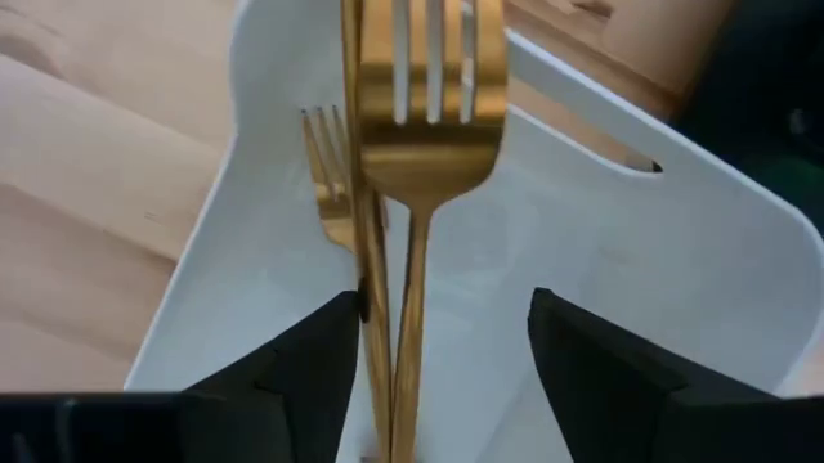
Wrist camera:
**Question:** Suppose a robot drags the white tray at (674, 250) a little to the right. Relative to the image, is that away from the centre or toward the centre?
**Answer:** Away from the centre

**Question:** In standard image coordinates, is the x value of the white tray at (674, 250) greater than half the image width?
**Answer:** Yes

